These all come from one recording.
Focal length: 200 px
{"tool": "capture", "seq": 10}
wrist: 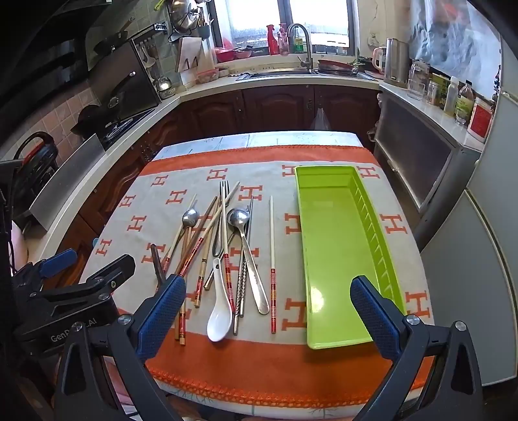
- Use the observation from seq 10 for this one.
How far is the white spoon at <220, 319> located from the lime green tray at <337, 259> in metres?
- 0.185 m
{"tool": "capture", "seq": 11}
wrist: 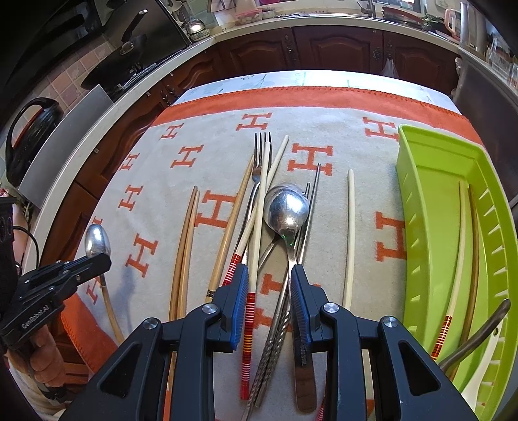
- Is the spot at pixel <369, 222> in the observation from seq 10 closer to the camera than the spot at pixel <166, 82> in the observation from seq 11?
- Yes
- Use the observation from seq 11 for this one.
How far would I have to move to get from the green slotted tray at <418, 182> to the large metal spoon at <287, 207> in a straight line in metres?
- 0.106 m
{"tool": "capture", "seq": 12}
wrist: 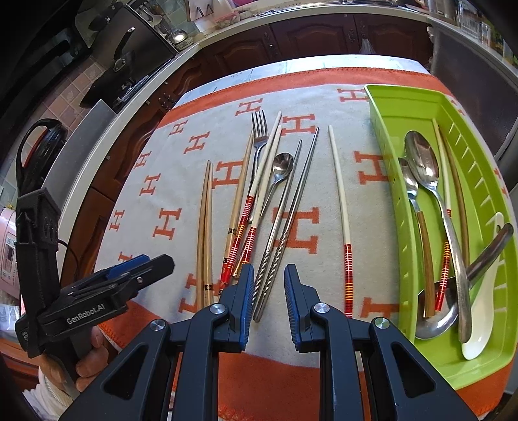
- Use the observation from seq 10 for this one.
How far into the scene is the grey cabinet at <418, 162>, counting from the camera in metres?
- 0.577 m
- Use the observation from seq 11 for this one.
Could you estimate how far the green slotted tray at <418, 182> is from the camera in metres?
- 0.110 m
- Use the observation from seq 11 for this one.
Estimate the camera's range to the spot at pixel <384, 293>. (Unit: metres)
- 0.126 m
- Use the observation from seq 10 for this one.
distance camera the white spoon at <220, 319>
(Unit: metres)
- 0.234 m
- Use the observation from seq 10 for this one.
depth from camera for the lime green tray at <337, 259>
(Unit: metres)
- 0.278 m
